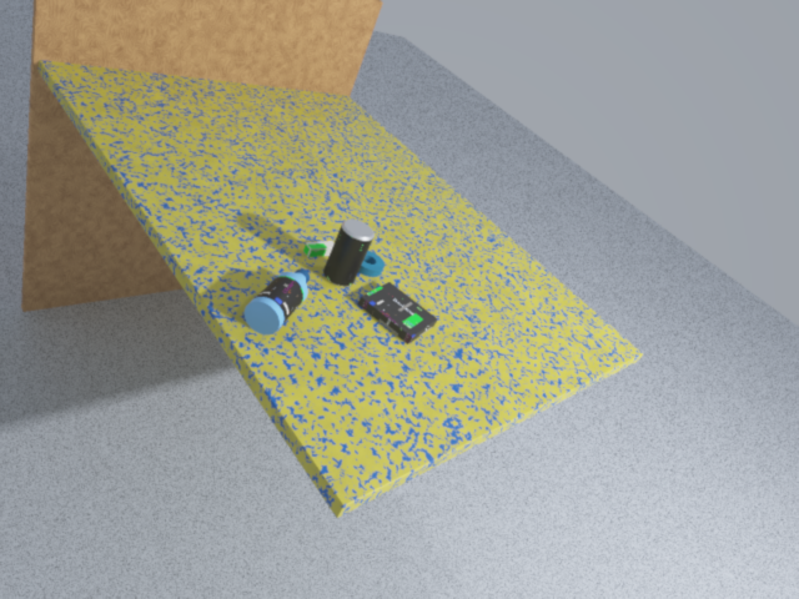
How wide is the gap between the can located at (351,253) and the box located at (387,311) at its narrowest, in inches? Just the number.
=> 1.7
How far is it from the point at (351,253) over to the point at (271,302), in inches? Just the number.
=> 8.8
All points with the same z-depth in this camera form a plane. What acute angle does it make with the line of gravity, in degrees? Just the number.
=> 33
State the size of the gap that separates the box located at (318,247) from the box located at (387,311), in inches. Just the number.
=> 5.1
